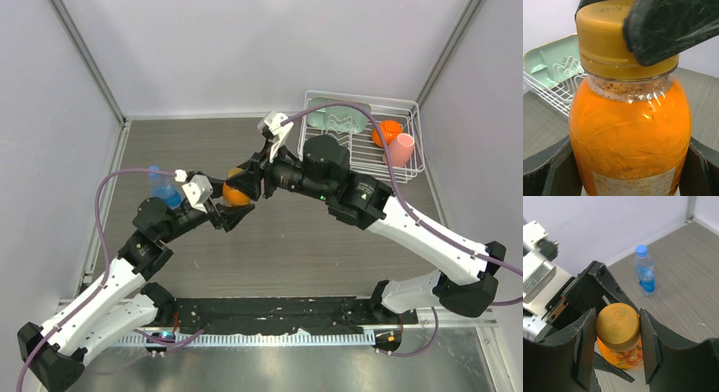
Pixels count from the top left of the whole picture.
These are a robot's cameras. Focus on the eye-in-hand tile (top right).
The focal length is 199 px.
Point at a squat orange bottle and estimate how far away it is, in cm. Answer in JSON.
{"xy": [629, 147], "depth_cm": 8.1}
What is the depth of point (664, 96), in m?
0.084
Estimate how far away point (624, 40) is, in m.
0.062
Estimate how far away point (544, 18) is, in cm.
69.4
